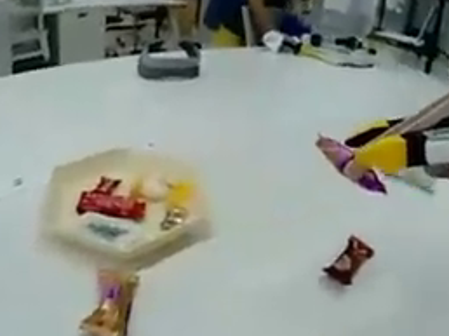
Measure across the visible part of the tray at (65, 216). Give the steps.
Physical size ≈ 21.0 cm
Edges: (45, 192), (210, 226)
Size in pixels = √((210 - 45)² + (226 - 192)²) = 168 px
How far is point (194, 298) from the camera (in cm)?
34.9
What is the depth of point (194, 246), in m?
0.414
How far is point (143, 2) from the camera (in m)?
2.909
